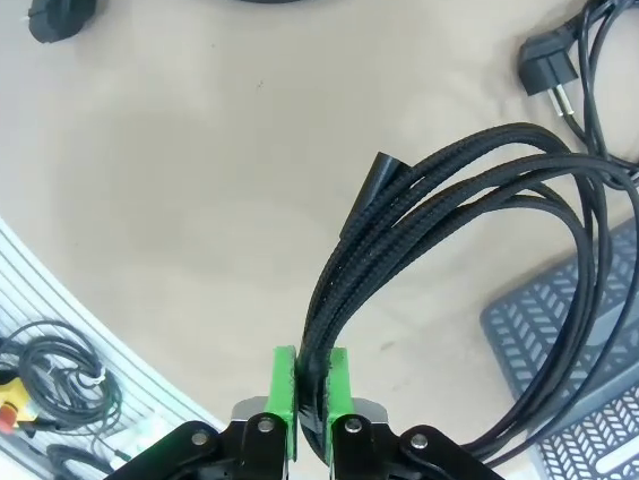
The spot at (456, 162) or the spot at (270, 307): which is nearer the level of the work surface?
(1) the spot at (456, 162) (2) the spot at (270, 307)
(2)

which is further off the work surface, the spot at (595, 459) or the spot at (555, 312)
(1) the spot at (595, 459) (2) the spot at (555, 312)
(1)

